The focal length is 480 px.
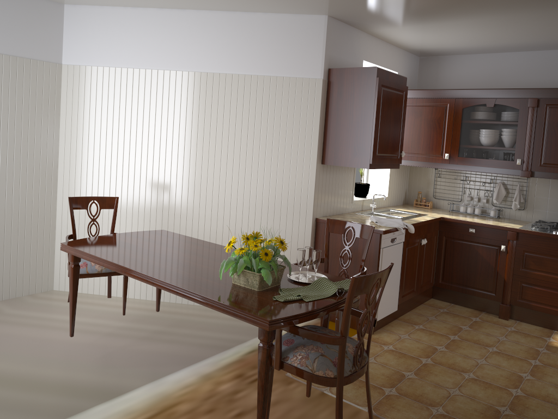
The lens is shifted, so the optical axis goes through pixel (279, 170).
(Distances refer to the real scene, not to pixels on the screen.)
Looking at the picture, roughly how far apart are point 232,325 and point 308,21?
2459mm

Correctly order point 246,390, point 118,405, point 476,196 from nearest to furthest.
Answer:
point 118,405 → point 246,390 → point 476,196

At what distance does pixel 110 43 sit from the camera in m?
4.04

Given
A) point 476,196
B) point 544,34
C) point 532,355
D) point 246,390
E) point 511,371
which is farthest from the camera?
point 476,196

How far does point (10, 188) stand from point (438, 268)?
151 inches

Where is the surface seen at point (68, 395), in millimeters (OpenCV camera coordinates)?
(-1131, 1203, 2586)

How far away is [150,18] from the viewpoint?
3988 mm

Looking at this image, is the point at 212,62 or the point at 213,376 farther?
the point at 212,62

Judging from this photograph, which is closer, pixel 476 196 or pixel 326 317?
pixel 326 317

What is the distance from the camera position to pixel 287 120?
3906 millimetres

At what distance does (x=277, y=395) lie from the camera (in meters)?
2.73

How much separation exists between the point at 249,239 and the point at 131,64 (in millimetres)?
2400

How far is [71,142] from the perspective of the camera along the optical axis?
4.11m

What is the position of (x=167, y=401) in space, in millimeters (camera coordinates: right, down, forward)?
(-602, 1239, 2588)

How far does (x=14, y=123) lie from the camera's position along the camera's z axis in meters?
3.83

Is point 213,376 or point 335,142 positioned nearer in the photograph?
point 213,376

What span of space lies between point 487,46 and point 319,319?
116 inches

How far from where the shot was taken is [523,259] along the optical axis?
416cm

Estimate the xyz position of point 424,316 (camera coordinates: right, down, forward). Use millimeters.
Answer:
(1258, 1256, 4156)

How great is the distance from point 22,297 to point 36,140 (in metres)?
1.30

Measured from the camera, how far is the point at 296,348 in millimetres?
2022

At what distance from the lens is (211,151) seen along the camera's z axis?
13.1ft

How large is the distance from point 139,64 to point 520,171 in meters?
3.44
